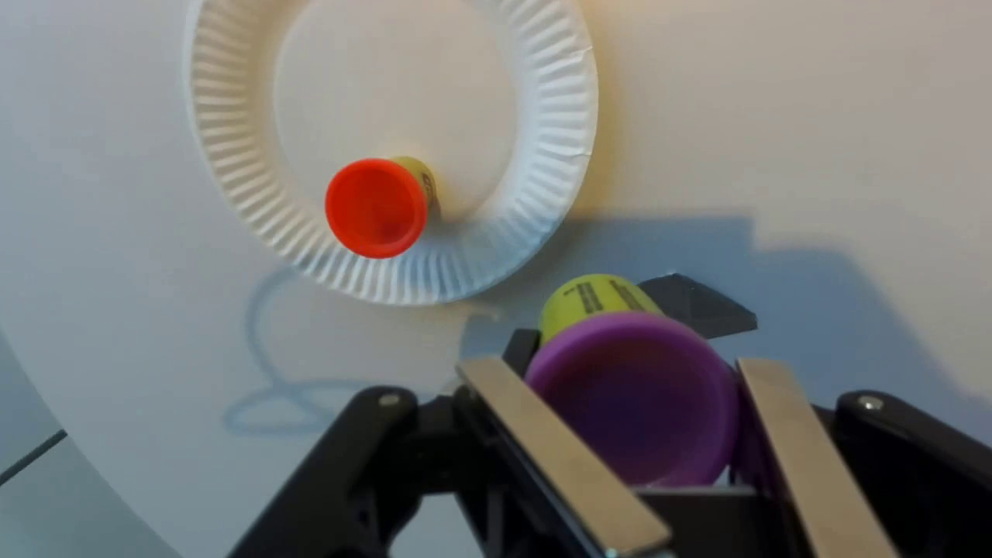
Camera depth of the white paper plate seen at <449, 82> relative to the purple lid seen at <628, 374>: farther.
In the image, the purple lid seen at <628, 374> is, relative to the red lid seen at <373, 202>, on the right.
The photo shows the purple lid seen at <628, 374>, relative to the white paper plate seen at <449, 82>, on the right.
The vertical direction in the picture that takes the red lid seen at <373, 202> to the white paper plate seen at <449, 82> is up.
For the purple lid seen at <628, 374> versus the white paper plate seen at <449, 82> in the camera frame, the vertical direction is down.
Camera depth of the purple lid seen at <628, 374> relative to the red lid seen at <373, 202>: closer.
